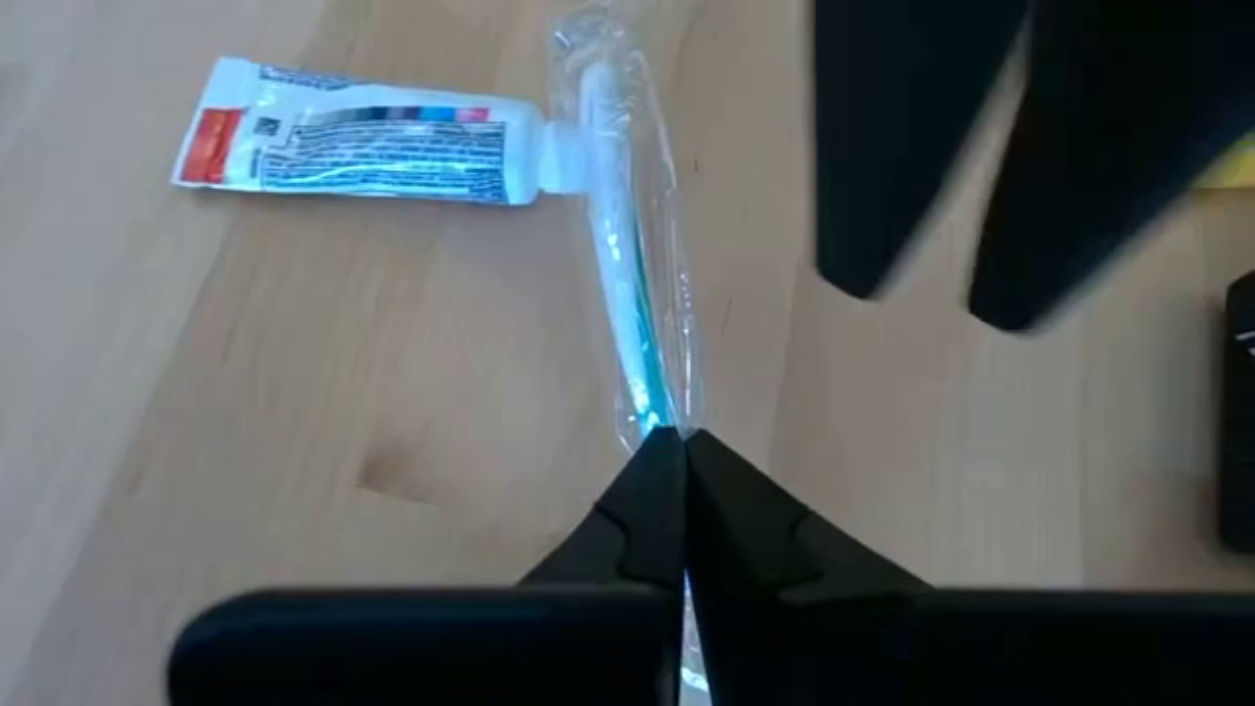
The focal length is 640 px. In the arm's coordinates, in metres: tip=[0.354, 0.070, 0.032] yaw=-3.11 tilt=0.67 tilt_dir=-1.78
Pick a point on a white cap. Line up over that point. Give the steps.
White cap: pixel (563, 159)
Where the gripper would land: (632, 481)
Error right in the image ≈ -0.019 m
Error up in the image ≈ 0.081 m
Image right, in the arm's axes = (cos(yaw), sin(yaw)) = (cos(-3.11), sin(-3.11)) = (-1.000, -0.032)
Image up, in the arm's axes = (-sin(yaw), cos(yaw)) = (0.032, -1.000)
Move = error right * image right + error up * image up = -0.019 * (-1.000, -0.032) + 0.081 * (0.032, -1.000) = (0.022, -0.080) m
Goal = tip + move = (0.354, 0.070) + (0.022, -0.080) = (0.376, -0.010) m
Distance to move = sqrt(0.022^2 + (-0.080)^2) = 0.083 m
Lined up already (within 0.02 m)? 0.083 >= 0.02, so no
